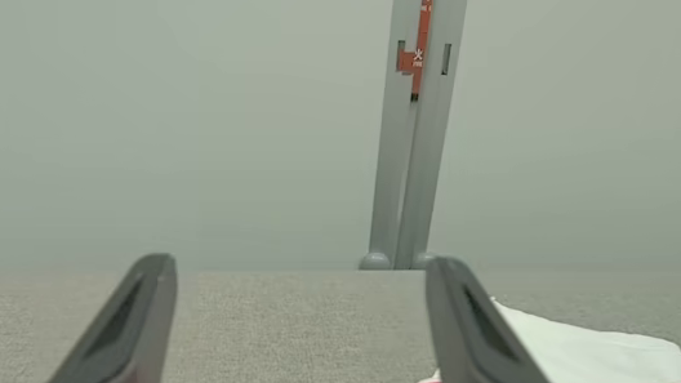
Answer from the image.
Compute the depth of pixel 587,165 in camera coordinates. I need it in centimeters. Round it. roughly 82 centimeters
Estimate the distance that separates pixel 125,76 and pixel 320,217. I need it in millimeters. roughly 284 millimeters
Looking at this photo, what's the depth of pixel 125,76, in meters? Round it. roughly 0.69 meters
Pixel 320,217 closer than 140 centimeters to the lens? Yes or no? yes
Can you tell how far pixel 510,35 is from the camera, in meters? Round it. roughly 0.74 meters
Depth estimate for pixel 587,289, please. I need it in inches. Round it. roughly 19 inches
